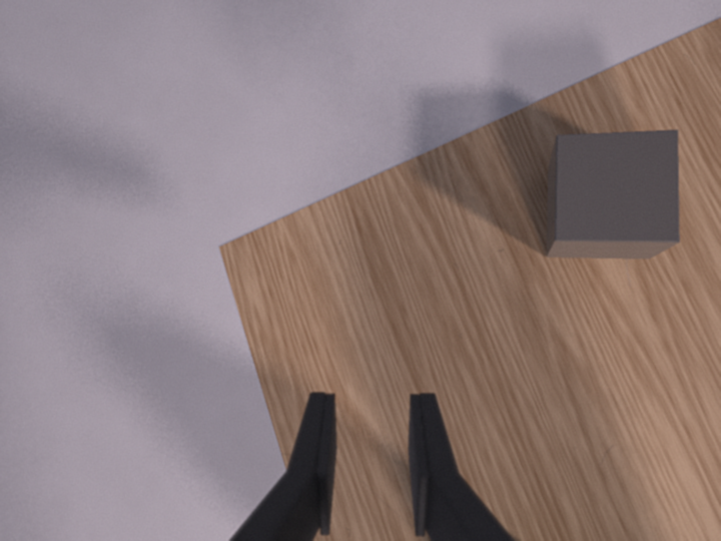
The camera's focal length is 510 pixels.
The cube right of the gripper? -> Yes
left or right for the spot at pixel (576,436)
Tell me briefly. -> I'd say right.
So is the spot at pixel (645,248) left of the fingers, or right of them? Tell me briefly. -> Right.
